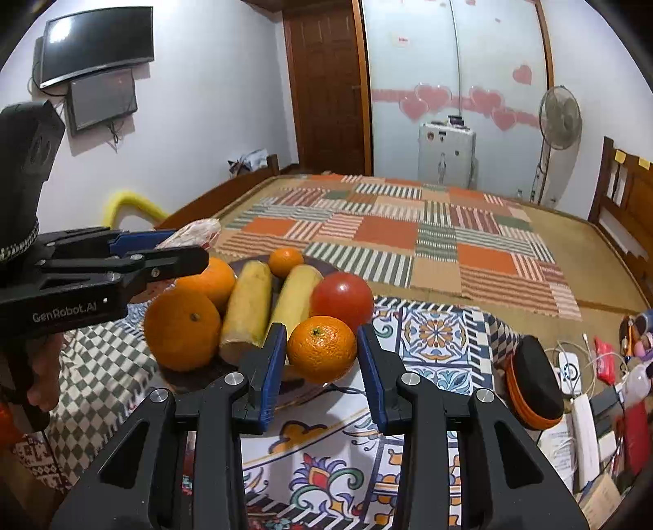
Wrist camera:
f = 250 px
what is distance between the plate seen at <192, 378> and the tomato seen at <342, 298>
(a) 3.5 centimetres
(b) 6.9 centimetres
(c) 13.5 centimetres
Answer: c
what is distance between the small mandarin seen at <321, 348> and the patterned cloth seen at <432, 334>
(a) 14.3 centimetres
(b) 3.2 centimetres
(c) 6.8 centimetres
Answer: a
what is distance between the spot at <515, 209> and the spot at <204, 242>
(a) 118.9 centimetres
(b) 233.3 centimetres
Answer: a
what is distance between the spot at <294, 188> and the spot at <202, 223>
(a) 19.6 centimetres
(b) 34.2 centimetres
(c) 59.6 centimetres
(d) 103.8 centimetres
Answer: d
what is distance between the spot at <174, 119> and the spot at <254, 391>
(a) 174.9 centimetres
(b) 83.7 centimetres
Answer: a
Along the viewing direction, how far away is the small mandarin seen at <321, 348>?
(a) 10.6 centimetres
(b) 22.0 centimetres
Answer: a
